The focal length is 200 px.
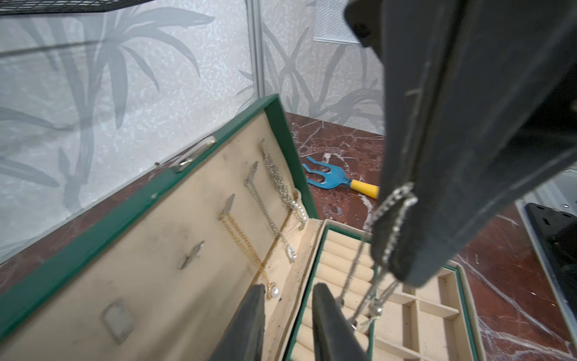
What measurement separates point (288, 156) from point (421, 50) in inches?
7.68

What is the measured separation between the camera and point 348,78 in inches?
24.58

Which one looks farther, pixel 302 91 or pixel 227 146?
pixel 302 91

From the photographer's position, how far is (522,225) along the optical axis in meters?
0.36

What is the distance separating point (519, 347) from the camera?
230mm

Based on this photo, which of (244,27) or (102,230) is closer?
(102,230)

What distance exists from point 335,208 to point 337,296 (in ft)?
0.59

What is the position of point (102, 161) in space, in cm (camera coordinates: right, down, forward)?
(-37.2, -3.5, 40.6)

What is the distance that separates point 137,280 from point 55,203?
0.42 metres

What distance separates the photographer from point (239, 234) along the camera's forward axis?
0.18 meters

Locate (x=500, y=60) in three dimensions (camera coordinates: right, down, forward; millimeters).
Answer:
(42, -22, 40)

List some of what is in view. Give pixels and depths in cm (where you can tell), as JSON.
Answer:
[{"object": "ring rolls", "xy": [346, 266]}, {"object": "silver jewelry chain", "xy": [393, 241]}, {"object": "pearl", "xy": [274, 291], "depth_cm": 20.4}]

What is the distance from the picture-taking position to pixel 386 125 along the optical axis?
0.194 feet

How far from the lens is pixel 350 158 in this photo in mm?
503

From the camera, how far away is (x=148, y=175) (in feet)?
1.45

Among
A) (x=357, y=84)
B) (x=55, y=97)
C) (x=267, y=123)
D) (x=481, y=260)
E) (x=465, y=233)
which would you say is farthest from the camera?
(x=357, y=84)

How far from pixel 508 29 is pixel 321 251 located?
0.24 meters

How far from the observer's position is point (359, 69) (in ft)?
1.96
